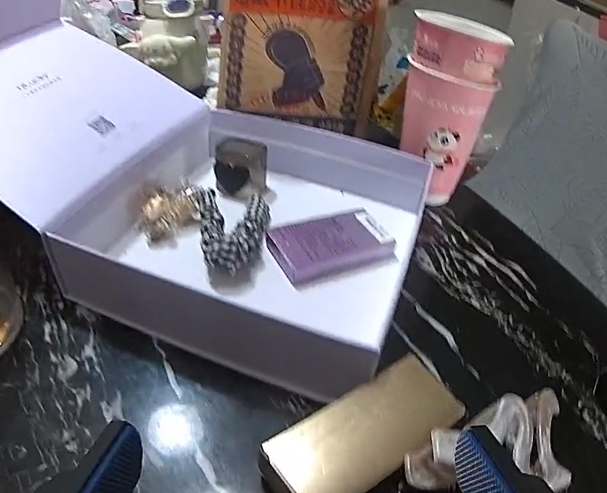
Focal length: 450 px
Q: Tell me the distance from the camera to the open lilac box @ (x=239, y=315). In centimetres, please. Just the number.
A: 23.0
Q: Tell me the distance from the camera to the checked scrunchie @ (x=231, y=239). In centimetres, please. Just the number.
A: 30.4
Q: Tell me the distance from the camera to the brown paper bag @ (x=304, y=32). In centimetres, please. Just the number.
A: 38.7
Q: Tell me the distance from the camera to the purple carton @ (x=330, y=247). In centimetres, please. Just the number.
A: 32.8
Q: Tell me the distance from the camera to the gold clip @ (x=163, y=213). In centimetres, please. Just the number.
A: 33.0
Q: Tell me the distance from the camera to the small dark case @ (x=240, y=168). In centimetres, please. Just the number.
A: 37.6
